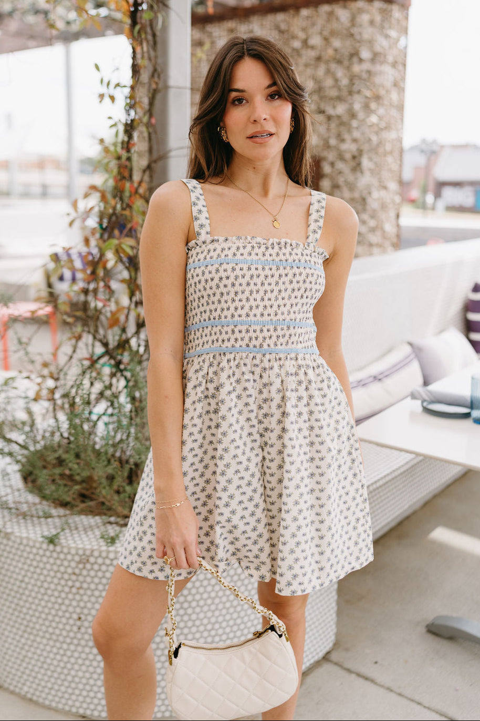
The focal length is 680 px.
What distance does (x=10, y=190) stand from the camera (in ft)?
38.9

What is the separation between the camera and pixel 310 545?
1401mm

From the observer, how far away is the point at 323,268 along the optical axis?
1514mm

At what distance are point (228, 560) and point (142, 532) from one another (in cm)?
19

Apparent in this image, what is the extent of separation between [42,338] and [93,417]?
3.80 meters

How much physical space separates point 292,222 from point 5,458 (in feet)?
4.87

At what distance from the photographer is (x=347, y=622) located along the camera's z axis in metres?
2.44

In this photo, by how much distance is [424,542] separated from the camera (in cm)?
302

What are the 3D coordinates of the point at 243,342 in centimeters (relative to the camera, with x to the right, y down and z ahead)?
(1, -4, 136)

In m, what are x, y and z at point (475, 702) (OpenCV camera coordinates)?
(0.71, 1.03, 2.05)

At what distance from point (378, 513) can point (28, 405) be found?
140cm

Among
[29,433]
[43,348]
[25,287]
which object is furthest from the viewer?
[25,287]

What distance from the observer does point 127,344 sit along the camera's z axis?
2.30m

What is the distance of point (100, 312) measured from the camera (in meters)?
2.29

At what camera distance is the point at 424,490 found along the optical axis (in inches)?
123

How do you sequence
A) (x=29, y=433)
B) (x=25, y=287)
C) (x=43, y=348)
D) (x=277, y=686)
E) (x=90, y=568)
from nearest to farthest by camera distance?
(x=277, y=686), (x=90, y=568), (x=29, y=433), (x=43, y=348), (x=25, y=287)

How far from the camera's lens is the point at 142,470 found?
7.15ft

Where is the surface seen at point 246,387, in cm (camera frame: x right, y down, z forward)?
(1, 5, 134)

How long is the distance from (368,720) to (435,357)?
1961mm

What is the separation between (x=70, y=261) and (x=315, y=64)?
4.34m

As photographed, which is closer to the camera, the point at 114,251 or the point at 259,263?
the point at 259,263

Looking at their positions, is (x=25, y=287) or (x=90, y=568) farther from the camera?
(x=25, y=287)

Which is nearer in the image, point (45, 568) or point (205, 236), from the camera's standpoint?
point (205, 236)
